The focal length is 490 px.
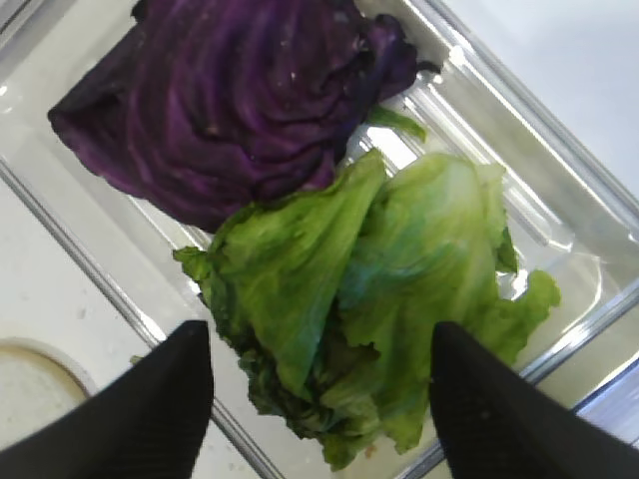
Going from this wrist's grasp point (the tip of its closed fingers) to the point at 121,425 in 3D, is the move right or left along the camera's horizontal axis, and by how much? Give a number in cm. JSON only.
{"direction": "left", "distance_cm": 3.0}

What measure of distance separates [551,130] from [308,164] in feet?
0.285

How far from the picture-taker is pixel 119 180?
0.195 m

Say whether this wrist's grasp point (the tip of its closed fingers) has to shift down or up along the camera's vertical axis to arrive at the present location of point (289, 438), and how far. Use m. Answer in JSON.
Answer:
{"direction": "down", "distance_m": 0.056}

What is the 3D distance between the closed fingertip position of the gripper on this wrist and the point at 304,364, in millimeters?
40

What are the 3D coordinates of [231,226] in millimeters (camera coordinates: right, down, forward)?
(-29, 1, 156)

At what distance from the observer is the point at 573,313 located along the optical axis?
186mm

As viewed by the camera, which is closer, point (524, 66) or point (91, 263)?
point (524, 66)

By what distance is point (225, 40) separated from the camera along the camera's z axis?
0.156m

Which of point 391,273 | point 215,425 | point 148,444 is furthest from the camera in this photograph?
point 215,425

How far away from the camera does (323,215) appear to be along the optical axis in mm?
152

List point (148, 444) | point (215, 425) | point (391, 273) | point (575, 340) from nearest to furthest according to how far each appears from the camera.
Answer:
point (148, 444) → point (391, 273) → point (575, 340) → point (215, 425)

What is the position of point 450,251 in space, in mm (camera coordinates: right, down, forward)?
(44, 9, 166)

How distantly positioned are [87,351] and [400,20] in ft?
0.606

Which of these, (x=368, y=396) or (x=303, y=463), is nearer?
(x=368, y=396)

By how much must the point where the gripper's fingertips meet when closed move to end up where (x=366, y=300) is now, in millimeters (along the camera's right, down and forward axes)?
(15, -7, 45)

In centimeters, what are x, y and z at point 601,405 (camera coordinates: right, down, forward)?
(10.8, 7.0, 18.9)

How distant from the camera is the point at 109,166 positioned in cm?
19.5

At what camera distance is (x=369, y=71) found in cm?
16.2

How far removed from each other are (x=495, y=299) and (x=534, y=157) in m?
0.053

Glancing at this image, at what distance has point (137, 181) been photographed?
0.574 ft

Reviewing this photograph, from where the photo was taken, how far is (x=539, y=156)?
17.3cm

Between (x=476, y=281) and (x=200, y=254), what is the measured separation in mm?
107

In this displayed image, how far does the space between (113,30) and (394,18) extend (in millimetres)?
118

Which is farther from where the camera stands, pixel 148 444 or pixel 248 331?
pixel 248 331

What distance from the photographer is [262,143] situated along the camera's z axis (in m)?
0.159

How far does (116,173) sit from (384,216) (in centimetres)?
10.8
